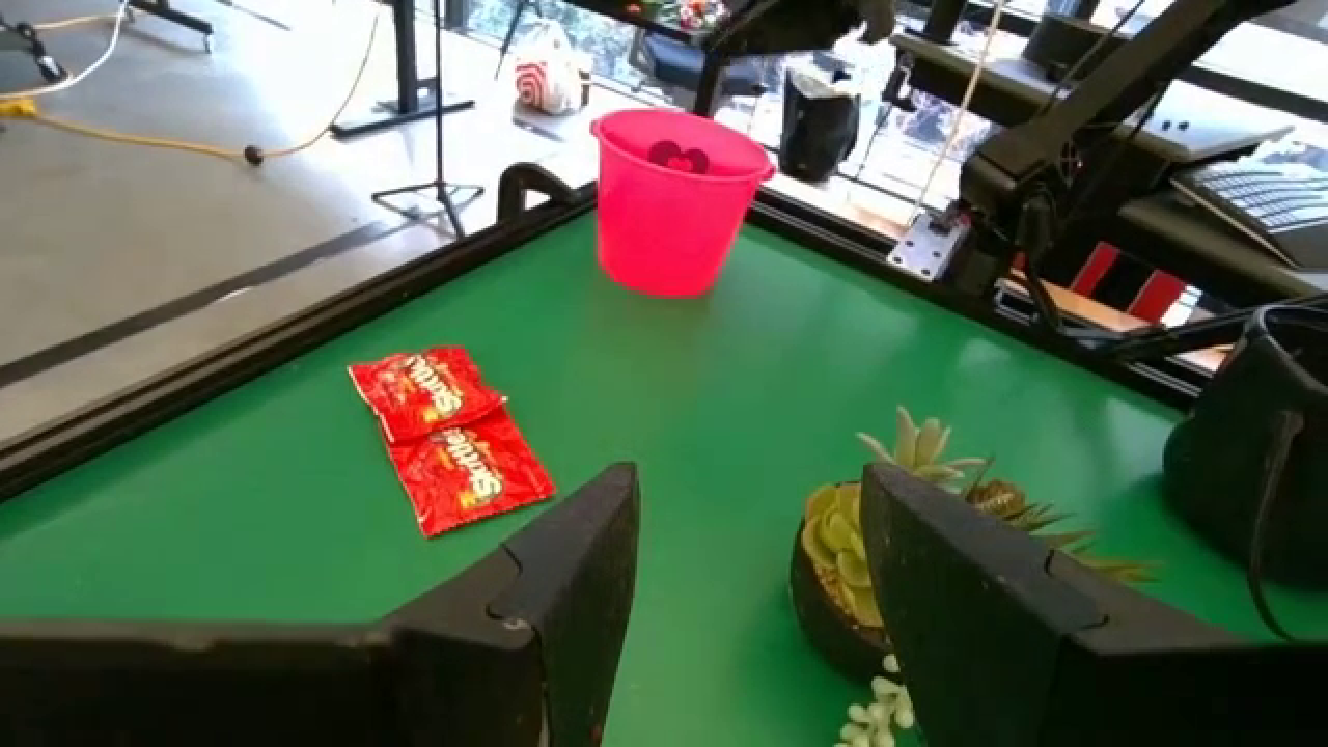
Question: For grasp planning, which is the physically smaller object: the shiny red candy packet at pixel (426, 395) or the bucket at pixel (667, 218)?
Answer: the shiny red candy packet

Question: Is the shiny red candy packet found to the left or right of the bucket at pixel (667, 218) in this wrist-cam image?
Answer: left

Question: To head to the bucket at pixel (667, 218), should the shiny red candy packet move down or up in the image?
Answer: up

